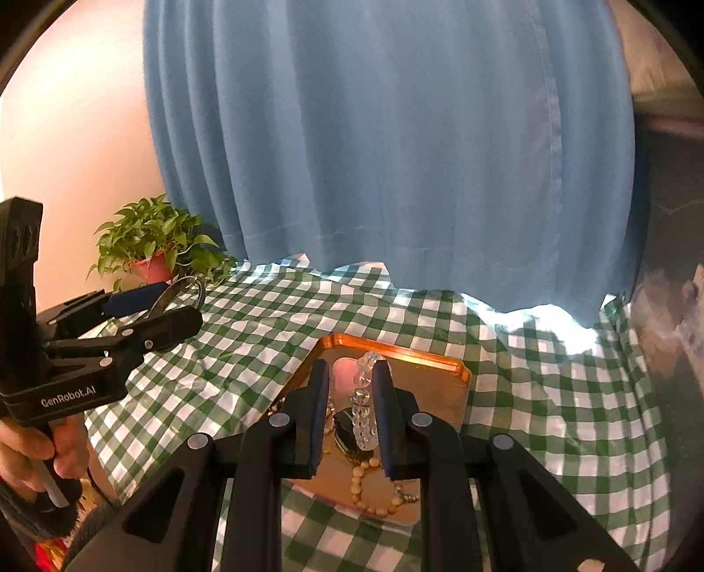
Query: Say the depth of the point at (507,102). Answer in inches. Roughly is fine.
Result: Roughly 10 in from the viewpoint.
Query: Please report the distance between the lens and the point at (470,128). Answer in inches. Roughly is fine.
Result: The camera is 13 in from the point at (470,128).
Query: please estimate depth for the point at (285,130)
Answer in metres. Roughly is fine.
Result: I'd say 0.50 m.
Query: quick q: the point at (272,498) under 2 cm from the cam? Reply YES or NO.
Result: NO
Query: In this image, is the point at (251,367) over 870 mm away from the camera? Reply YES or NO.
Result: NO
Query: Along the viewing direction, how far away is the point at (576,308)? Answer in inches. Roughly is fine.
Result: About 15 in.
